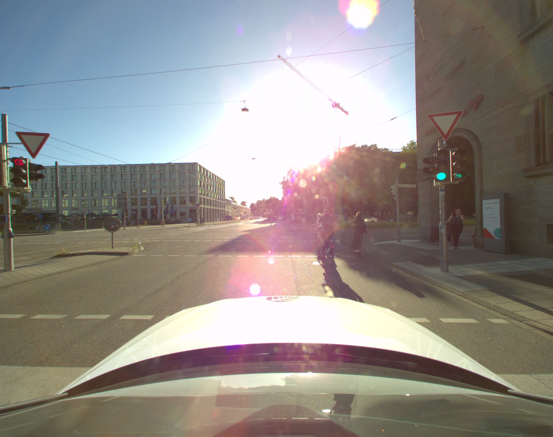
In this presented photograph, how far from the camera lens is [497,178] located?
7.15m

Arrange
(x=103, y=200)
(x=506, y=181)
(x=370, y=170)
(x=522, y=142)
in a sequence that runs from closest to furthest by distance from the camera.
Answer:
(x=522, y=142) → (x=506, y=181) → (x=370, y=170) → (x=103, y=200)

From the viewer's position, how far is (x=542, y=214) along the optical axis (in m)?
5.92

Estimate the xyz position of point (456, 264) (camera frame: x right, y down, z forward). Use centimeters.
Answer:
(511, 134, 599)

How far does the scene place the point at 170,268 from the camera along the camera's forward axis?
6238 millimetres

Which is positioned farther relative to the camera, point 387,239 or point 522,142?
point 387,239

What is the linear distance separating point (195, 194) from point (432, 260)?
82129 mm

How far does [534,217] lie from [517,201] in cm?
67

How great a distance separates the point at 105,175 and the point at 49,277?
322ft

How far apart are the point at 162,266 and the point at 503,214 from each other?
10.9 m

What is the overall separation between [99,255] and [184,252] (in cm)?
308

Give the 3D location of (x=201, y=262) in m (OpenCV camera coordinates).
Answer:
(-2.68, 1.50, 7.02)

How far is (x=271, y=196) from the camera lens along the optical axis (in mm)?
77250

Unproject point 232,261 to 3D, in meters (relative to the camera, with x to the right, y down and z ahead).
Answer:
(-1.67, 1.52, 7.22)

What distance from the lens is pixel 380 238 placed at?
537 inches

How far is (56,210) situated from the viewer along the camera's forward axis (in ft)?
261

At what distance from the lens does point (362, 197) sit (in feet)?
128

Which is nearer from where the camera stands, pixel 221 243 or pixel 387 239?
pixel 221 243

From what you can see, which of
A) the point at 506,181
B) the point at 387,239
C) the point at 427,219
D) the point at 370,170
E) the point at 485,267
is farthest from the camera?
the point at 370,170

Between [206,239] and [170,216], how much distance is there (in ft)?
247

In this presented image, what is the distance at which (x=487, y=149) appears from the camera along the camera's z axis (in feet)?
24.5

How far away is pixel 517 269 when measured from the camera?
5.11 m

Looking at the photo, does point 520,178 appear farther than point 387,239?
No
